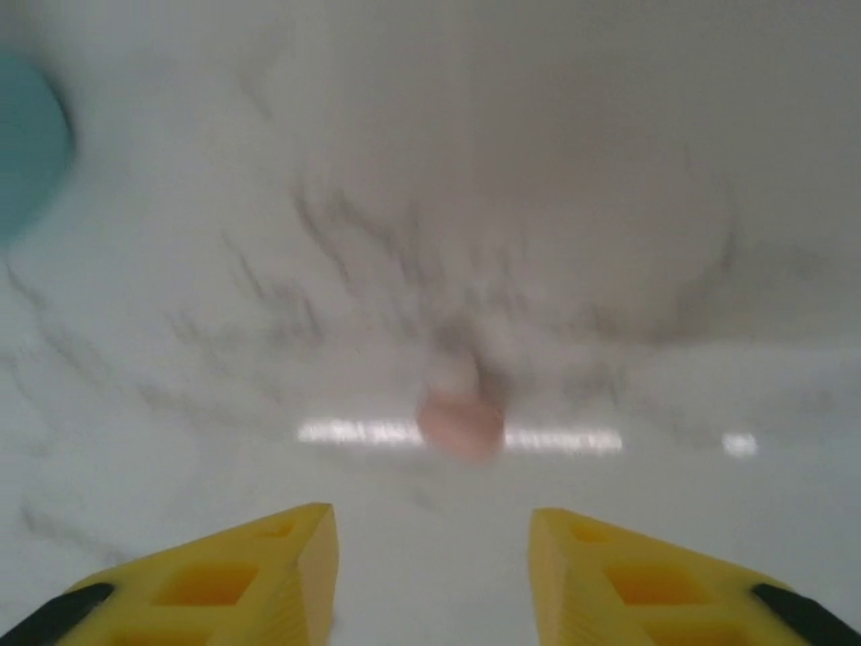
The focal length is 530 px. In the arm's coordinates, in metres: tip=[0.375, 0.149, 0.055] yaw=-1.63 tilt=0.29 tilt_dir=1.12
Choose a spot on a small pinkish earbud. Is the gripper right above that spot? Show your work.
Small pinkish earbud: pixel (460, 424)
Going straight down, the gripper lands at: (471, 435)
Error right in the picture ≈ -0.002 m
Error up in the picture ≈ 0.003 m
Picture right, in the arm's axes = (cos(yaw), sin(yaw)) = (cos(-1.63), sin(-1.63)) = (-0.059, -0.998)
Picture up, in the arm's axes = (-sin(yaw), cos(yaw)) = (0.998, -0.059)
Move = error right × picture right + error up × picture up = -0.002 × (-0.059, -0.998) + 0.003 × (0.998, -0.059) = (0.003, 0.002) m
New position = tip + move = (0.375, 0.149) + (0.003, 0.002) = (0.378, 0.151) m
Length of the move = √(0.003² + 0.002²) = 0.004 m
Lined up (within 0.02 m)? 0.004 < 0.02, so yes
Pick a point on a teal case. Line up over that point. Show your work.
Teal case: pixel (20, 148)
Going straight down, the gripper lands at: (471, 435)
Error right in the picture ≈ -0.102 m
Error up in the picture ≈ 0.063 m
Picture right, in the arm's axes = (cos(yaw), sin(yaw)) = (cos(-1.63), sin(-1.63)) = (-0.059, -0.998)
Picture up, in the arm's axes = (-sin(yaw), cos(yaw)) = (0.998, -0.059)
Move = error right × picture right + error up × picture up = -0.102 × (-0.059, -0.998) + 0.063 × (0.998, -0.059) = (0.069, 0.098) m
New position = tip + move = (0.375, 0.149) + (0.069, 0.098) = (0.444, 0.247) m
Length of the move = √(0.069² + 0.098²) = 0.120 m
Lined up before moving (within 0.02 m)? 0.120 ≥ 0.02, so no
